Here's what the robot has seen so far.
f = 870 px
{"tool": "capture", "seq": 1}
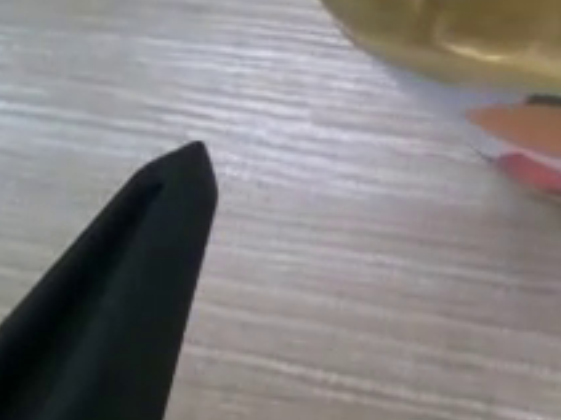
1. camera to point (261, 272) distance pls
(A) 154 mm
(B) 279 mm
(B)
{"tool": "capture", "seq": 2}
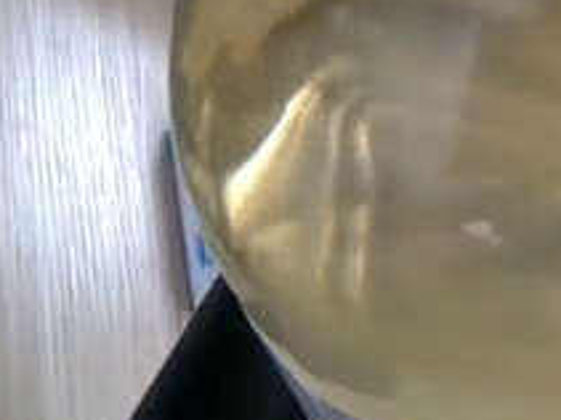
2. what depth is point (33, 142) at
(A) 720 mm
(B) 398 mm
(B)
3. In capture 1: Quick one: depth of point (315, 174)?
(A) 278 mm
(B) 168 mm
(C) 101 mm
(A)
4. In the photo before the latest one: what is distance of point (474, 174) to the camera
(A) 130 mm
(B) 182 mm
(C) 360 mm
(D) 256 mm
(D)
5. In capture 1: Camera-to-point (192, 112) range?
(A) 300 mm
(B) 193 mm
(A)
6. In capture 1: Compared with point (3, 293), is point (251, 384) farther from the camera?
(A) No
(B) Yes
(A)
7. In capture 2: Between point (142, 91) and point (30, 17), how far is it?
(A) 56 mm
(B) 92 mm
(A)
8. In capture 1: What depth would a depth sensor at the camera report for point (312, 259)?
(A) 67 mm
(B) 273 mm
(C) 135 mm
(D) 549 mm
(B)
